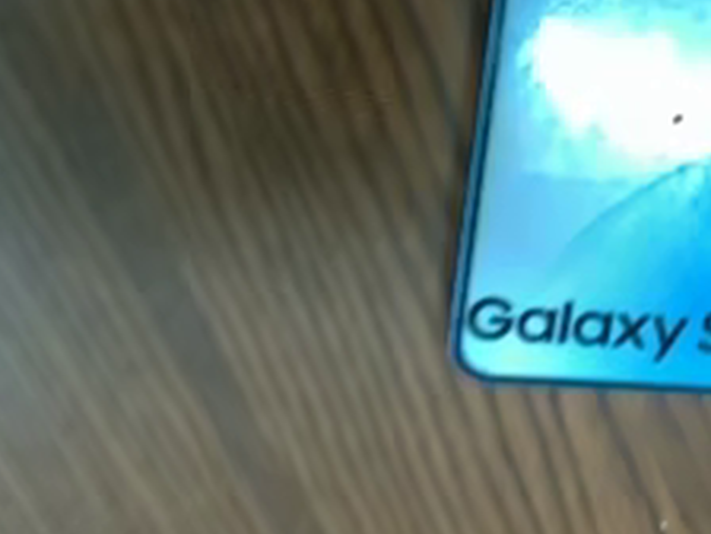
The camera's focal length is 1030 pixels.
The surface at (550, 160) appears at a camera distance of 7.2 in.
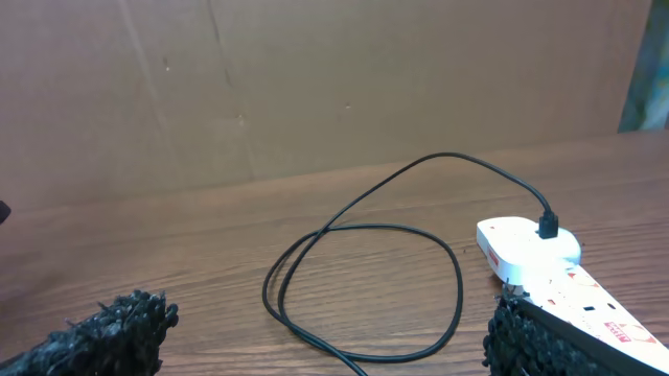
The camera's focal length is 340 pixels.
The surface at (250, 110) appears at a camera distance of 23.5 in.
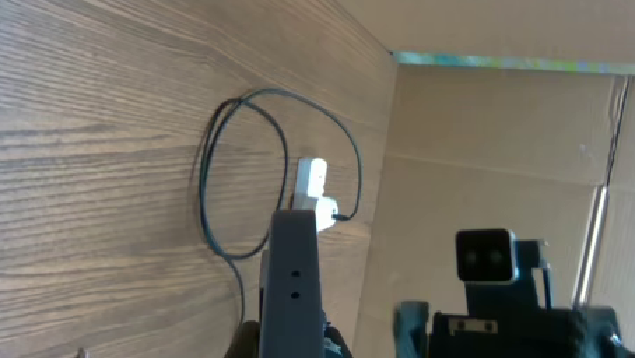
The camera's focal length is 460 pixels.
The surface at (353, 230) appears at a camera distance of 38.3 in.
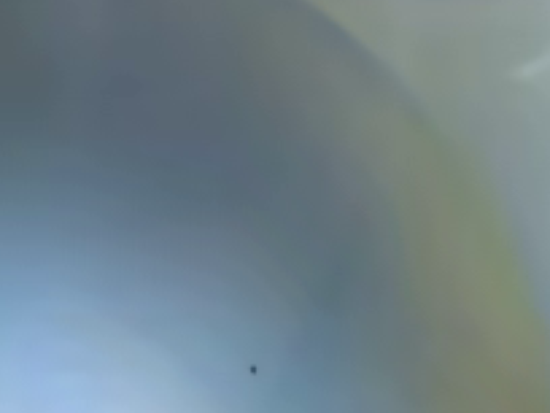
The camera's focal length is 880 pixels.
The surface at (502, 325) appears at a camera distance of 3.0 in.
